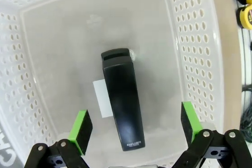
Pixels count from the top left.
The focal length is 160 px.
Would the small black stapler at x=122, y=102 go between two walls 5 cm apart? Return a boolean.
true
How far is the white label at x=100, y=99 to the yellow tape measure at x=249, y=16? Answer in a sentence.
Taking depth into account, the white label at x=100, y=99 and the yellow tape measure at x=249, y=16 are 383 mm apart.
